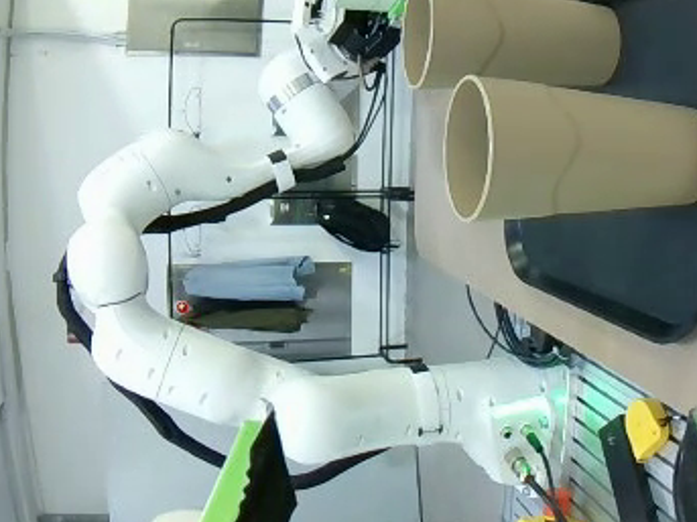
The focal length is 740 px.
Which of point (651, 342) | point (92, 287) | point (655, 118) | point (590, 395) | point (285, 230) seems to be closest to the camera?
point (655, 118)

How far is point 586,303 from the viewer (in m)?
0.578

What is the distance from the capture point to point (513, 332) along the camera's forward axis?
1023mm

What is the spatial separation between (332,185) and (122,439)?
6.312ft

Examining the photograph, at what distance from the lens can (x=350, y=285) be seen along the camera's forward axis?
425.6 cm

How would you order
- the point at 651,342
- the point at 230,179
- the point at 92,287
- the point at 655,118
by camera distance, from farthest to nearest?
1. the point at 230,179
2. the point at 92,287
3. the point at 651,342
4. the point at 655,118

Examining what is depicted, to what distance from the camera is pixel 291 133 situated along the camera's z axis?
3.680 ft

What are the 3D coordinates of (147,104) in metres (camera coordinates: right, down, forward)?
(-1.153, -0.862, 4.027)

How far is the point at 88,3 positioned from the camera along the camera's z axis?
390.7cm

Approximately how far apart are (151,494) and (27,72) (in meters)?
2.547

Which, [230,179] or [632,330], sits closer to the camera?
[632,330]

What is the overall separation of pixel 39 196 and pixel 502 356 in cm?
364.4

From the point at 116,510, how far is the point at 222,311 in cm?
148.4

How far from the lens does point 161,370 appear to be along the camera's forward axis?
3.100 feet

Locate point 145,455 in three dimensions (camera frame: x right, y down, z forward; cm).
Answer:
(-122.1, 114.2, 418.1)

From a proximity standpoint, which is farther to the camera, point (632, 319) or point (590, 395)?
point (590, 395)

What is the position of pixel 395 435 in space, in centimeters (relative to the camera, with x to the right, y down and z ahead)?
(5.7, 22.9, 95.4)

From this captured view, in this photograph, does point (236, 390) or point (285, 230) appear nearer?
point (236, 390)

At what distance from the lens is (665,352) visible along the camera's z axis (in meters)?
0.484

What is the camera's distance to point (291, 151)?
113.2 cm

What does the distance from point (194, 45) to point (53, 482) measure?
2.739 meters

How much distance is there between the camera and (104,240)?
38.68 inches

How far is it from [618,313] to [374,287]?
3.739 meters
